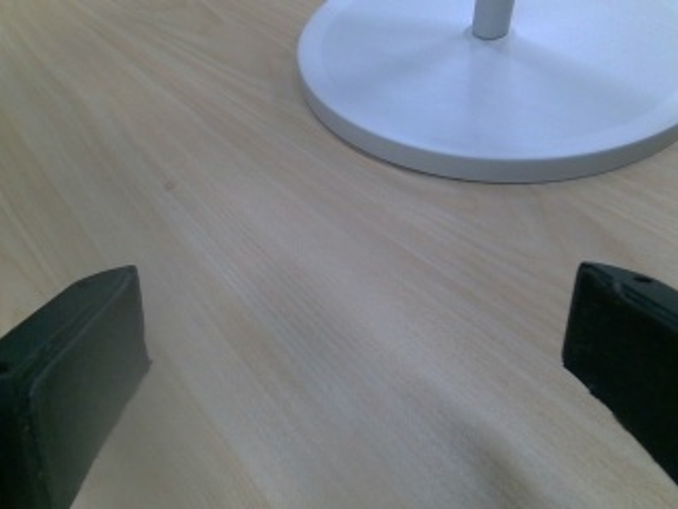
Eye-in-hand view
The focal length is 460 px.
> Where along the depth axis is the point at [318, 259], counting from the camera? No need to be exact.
0.18 m.
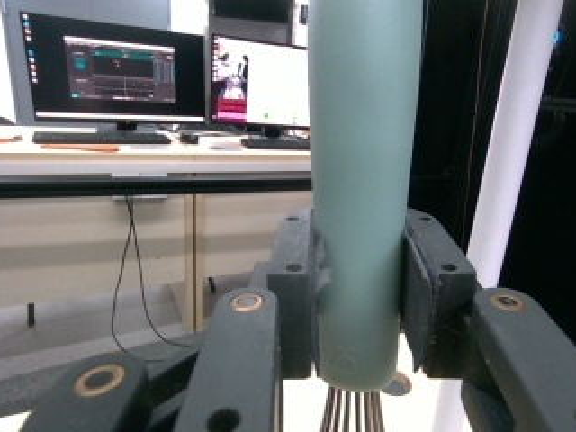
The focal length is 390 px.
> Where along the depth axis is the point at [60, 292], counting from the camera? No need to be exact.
1.45 m.
